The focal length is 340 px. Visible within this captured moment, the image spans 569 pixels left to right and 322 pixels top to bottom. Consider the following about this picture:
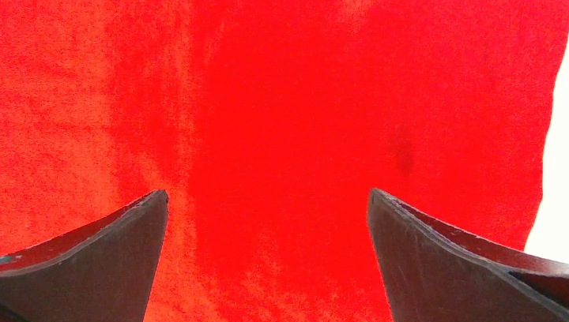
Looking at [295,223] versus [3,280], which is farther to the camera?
[295,223]

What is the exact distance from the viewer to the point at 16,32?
0.162 meters

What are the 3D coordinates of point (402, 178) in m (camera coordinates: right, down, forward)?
(0.058, 0.009, 0.171)

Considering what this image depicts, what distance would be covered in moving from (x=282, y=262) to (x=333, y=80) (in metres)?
0.096

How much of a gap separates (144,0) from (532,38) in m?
0.183

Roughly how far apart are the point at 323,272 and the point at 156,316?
94mm

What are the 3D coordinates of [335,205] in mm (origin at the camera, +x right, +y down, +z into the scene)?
(25, 22, 173)

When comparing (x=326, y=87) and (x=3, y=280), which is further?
(x=326, y=87)

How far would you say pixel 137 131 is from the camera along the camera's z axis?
0.555 ft

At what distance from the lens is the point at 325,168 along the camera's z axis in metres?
0.171

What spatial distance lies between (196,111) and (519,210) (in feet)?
0.548

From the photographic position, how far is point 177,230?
176mm

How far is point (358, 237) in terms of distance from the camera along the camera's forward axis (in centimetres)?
17.5

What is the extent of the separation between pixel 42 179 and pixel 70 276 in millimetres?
127

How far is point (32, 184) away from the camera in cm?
17.3

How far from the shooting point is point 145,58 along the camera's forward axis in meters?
0.164

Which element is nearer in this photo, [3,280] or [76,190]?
[3,280]

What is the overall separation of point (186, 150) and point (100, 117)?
4.7 cm

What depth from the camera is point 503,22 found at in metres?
0.160

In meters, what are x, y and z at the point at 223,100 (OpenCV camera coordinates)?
(-0.030, -0.030, 0.167)

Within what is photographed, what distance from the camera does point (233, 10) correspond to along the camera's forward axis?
16.1cm
